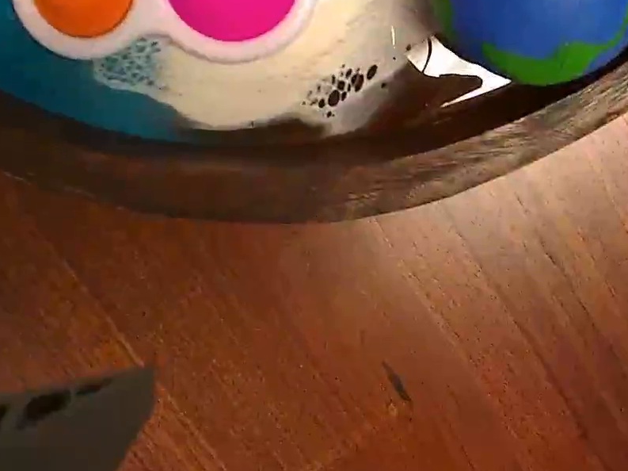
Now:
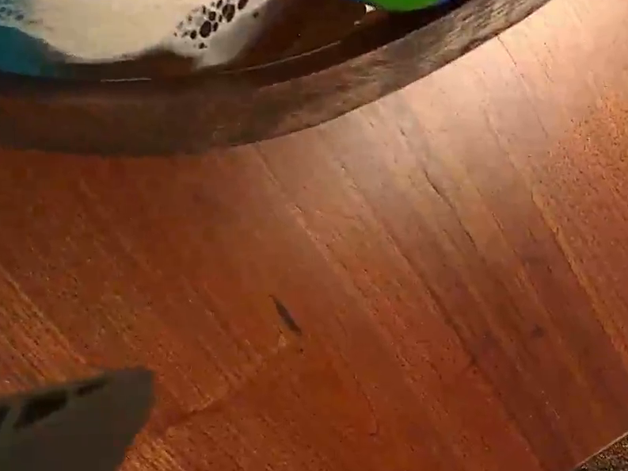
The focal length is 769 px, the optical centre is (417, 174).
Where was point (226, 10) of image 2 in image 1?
[354, 80]
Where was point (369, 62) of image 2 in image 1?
[505, 134]
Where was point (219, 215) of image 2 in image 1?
[335, 281]
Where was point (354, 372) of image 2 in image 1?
[462, 442]
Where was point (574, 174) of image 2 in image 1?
out of view
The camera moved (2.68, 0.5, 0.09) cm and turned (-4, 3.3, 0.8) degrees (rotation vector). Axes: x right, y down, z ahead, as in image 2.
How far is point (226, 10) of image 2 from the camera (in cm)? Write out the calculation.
Match in image 1: (354, 80)
Lens distortion: small
With the camera's turn undone = (354, 80) rotated by (4, -3.3, -0.8) degrees = (306, 25)
Disparity in x = 306 - 226 = 80 px
Pixels from centre = 306 - 417 = -111 px
Depth = (focal length * move right - pixels from centre * move ahead) / disparity = (769 * 2.68 - (-111) * 0.09) / 80 = (2060.92 - (-9.99)) / 80 = 2070.91 / 80 = 25.9 cm
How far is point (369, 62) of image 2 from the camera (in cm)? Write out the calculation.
Match in image 1: (505, 134)
Lens distortion: small
With the camera's turn undone = (505, 134) rotated by (4, -3.3, -0.8) degrees = (460, 79)
Disparity in x = 460 - 369 = 91 px
Pixels from centre = 460 - 417 = 43 px
Depth = (focal length * move right - pixels from centre * move ahead) / disparity = (769 * 2.68 - 43 * 0.09) / 91 = (2060.92 - 3.87) / 91 = 2057.05 / 91 = 22.6 cm
